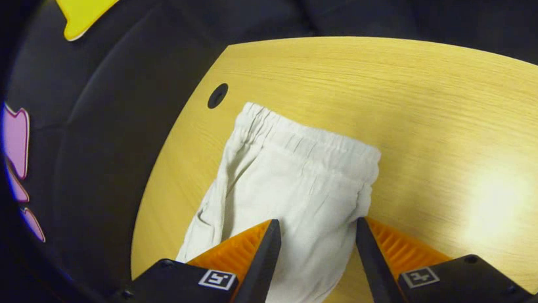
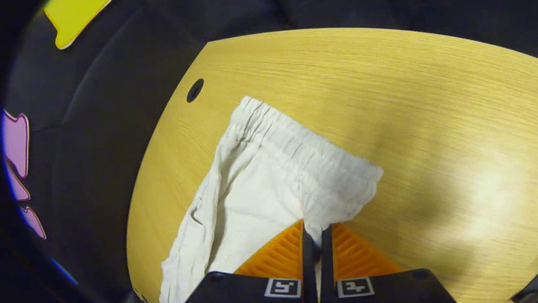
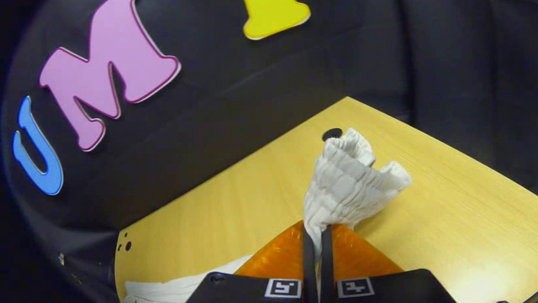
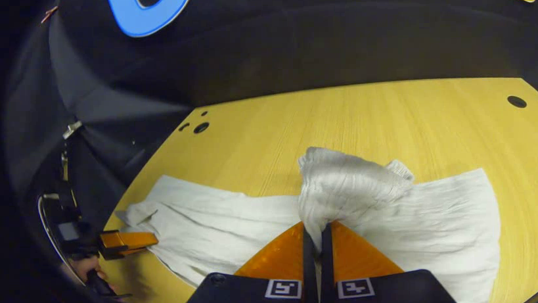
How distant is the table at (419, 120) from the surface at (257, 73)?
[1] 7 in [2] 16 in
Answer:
2
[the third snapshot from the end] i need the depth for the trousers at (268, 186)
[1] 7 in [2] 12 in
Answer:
1
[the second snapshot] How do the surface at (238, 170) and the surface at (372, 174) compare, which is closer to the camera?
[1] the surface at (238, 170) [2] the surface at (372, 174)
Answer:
2
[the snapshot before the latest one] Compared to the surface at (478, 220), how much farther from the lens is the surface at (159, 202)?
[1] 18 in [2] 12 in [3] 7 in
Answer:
1
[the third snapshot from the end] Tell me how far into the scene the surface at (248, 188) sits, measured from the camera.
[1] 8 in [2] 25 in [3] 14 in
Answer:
1
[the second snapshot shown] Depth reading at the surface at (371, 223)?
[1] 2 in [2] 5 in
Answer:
2
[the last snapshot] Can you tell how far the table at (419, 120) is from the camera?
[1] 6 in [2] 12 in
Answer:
2
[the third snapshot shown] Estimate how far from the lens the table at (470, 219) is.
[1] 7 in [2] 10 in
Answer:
1
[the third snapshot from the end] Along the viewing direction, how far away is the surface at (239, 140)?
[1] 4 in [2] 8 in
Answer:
2
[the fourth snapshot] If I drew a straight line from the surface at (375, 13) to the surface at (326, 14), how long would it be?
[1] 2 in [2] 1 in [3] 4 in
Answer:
3
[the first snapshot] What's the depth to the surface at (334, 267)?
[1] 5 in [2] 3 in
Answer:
1
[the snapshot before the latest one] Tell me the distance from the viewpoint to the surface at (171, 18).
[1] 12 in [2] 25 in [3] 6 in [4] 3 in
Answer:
1
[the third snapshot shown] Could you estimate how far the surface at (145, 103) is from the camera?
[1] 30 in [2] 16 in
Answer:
2
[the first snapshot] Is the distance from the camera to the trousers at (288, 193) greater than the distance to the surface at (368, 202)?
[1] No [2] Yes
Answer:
2
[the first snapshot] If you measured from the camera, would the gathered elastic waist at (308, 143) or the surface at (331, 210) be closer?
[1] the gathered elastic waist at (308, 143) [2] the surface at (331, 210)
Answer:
2
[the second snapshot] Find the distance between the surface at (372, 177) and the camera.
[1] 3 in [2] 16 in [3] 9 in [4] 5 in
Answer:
4
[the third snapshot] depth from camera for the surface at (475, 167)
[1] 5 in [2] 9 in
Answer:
2
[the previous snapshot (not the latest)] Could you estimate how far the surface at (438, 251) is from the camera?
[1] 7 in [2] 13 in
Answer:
1
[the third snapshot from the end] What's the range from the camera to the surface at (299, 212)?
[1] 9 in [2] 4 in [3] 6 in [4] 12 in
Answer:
3
